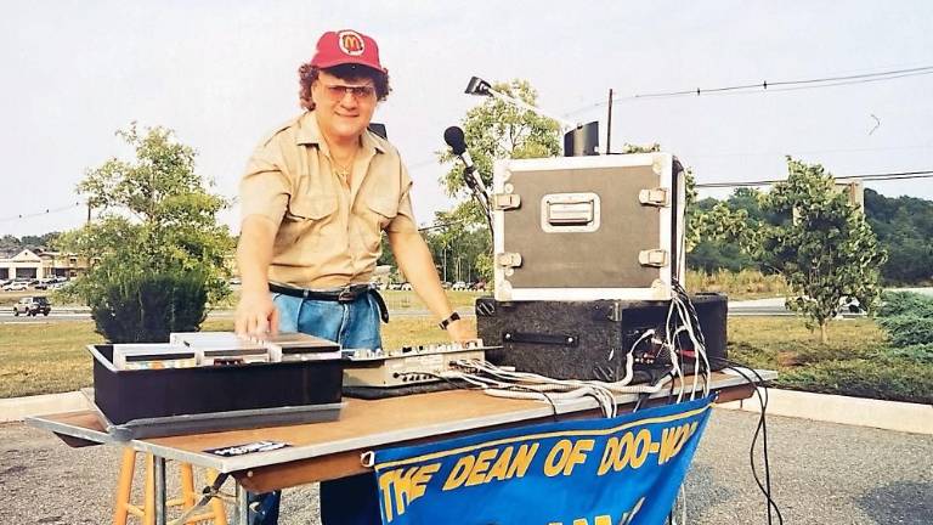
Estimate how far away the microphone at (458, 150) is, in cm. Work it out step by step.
Opposite edges: (447, 127), (475, 169)
Actual span across the line of sight: about 14.8 cm
Span in the image = sqrt((475 - 447)^2 + (169 - 127)^2) = 50 px
Focal length: about 890 px
Distance from the camera = focal length * actual span / span in the image = 890 * 14.8 / 50 = 263.4 cm
